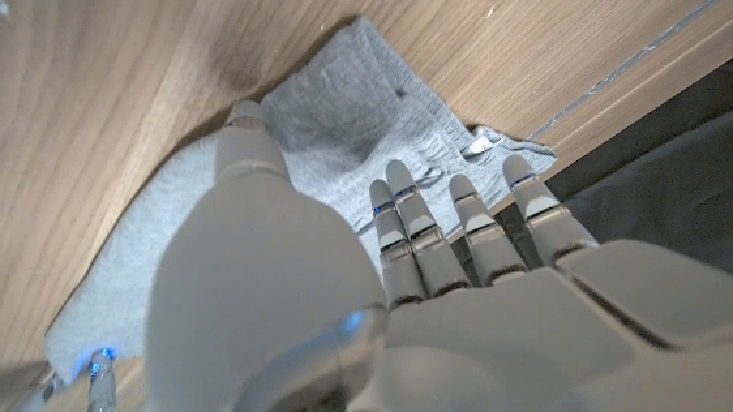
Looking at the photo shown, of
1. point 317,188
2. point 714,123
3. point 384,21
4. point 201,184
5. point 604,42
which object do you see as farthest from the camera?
point 714,123

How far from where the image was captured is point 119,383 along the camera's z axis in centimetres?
48.1

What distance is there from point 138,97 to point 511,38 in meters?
0.220

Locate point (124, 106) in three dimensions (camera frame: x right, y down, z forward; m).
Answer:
(-0.108, -0.041, 0.133)

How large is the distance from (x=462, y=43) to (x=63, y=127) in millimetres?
209

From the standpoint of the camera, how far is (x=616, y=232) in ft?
1.613

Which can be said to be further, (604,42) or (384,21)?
(604,42)

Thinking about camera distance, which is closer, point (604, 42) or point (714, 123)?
point (604, 42)

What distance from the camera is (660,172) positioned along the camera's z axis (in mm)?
468

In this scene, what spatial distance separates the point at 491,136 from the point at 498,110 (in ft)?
0.081

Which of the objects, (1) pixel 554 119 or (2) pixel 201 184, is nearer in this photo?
(2) pixel 201 184

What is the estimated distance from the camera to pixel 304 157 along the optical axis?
18.8 cm

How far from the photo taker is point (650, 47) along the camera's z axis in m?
0.296

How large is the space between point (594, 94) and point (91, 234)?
18.88 inches

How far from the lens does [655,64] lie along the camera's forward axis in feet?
1.106

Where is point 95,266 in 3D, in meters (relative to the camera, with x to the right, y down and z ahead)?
(-0.194, 0.040, 0.208)

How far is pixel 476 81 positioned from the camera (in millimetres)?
223

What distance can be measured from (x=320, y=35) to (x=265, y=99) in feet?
0.136

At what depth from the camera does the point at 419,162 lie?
0.786 ft

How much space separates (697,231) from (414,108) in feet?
1.769

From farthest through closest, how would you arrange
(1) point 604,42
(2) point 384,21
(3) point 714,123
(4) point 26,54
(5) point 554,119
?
1. (3) point 714,123
2. (5) point 554,119
3. (1) point 604,42
4. (2) point 384,21
5. (4) point 26,54

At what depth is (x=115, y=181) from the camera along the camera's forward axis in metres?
0.162

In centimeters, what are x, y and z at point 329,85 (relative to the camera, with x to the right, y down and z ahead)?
(-2.0, -5.9, 15.8)
